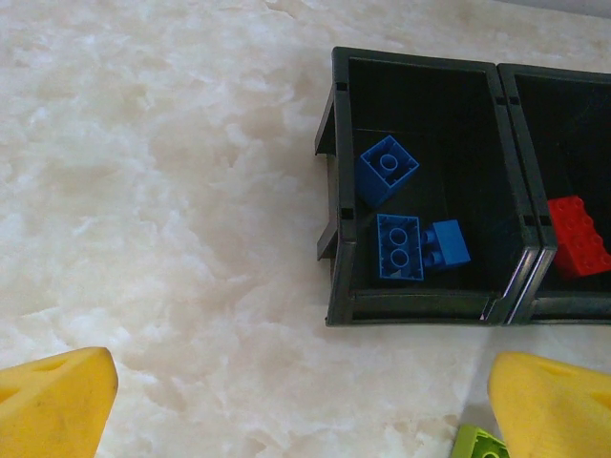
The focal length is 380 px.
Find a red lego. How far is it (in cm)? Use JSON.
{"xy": [582, 257], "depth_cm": 28.5}
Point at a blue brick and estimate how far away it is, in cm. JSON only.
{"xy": [397, 240], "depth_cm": 27.8}
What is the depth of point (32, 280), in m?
0.252
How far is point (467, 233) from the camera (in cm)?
27.8
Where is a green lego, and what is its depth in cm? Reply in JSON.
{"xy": [474, 443], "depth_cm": 22.9}
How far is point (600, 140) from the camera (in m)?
0.305
